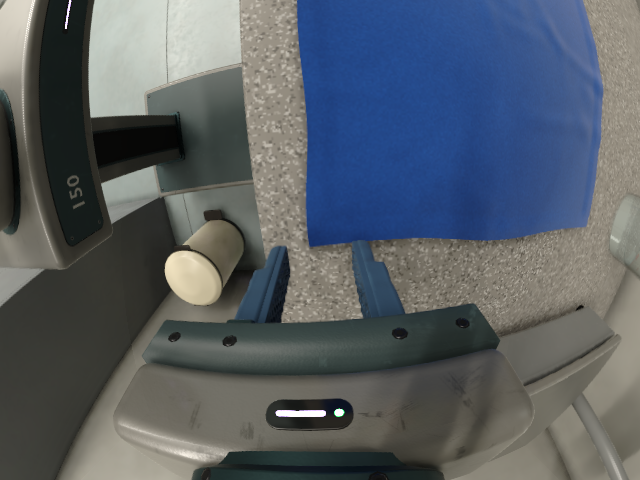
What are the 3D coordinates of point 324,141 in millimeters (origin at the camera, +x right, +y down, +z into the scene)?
(3, -65, 159)

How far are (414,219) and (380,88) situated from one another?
0.098 metres

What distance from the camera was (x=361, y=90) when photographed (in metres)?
0.144

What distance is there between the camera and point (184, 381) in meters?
0.053

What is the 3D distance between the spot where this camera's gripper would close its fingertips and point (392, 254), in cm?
6.8

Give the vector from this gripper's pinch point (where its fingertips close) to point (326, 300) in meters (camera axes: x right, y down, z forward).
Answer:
(0.005, 0.042, 0.054)

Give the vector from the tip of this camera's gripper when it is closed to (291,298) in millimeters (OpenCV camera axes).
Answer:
(-25, 41, 54)

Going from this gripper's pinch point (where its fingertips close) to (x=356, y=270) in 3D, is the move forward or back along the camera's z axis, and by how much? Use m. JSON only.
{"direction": "back", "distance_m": 0.027}

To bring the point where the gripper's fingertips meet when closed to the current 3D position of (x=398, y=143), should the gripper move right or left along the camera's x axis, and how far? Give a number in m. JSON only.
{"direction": "right", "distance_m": 0.053}

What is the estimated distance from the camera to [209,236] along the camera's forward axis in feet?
3.156

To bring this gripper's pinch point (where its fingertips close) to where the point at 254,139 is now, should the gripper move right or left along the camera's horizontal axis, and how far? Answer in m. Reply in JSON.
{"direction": "left", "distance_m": 0.046}

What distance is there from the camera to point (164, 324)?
0.075 metres

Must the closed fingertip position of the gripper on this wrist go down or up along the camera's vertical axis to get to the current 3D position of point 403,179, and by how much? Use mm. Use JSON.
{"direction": "up", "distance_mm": 54}

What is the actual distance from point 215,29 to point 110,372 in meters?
1.449

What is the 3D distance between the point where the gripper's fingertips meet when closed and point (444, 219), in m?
0.102

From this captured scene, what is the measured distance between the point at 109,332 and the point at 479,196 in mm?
1080

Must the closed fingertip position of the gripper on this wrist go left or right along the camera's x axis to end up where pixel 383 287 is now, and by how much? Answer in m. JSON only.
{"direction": "right", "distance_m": 0.028}

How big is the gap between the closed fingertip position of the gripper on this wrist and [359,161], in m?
0.070

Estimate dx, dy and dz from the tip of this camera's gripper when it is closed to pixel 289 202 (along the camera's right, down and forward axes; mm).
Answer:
(-22, -38, 18)

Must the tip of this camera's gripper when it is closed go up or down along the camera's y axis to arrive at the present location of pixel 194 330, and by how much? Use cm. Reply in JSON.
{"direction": "down", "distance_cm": 1.9}
